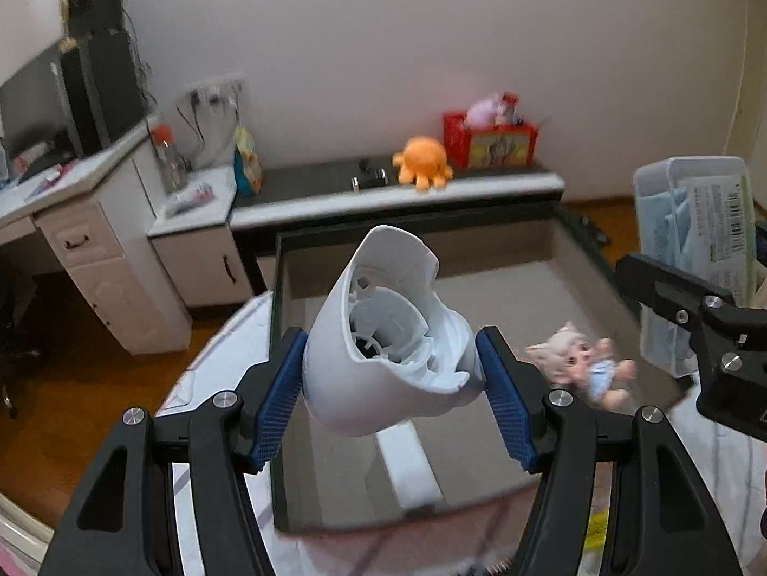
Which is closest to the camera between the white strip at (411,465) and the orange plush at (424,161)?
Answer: white strip
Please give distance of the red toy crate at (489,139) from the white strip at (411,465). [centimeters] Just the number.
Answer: 113.5
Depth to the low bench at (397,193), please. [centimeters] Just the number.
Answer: 103.6
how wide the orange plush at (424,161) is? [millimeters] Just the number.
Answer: 169
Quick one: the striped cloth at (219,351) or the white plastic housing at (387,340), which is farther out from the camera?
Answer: striped cloth
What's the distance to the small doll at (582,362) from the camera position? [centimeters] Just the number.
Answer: 19.5
